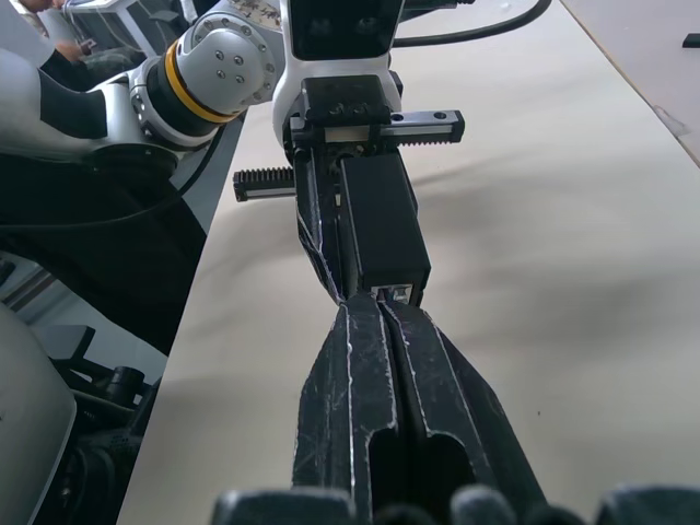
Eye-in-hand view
Operator: In terms of depth, which comes first from the camera: the point at [182, 373] or the point at [621, 53]? Answer in JSON.
Robot: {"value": "point at [182, 373]"}
Operator: How much extra distance from the camera does the point at [189, 326] have compared with the point at [164, 89] (millimeters)? Answer in JSON.
Robot: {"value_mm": 46}
Operator: How far off is the point at [365, 377] from whoever took this picture (millimeters)? Answer in JSON.
Robot: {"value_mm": 65}
Operator: How far would I have to move to get from the point at [621, 53] to the point at [365, 377] in a straight line (millimeters)? Answer in JSON.
Robot: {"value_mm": 436}
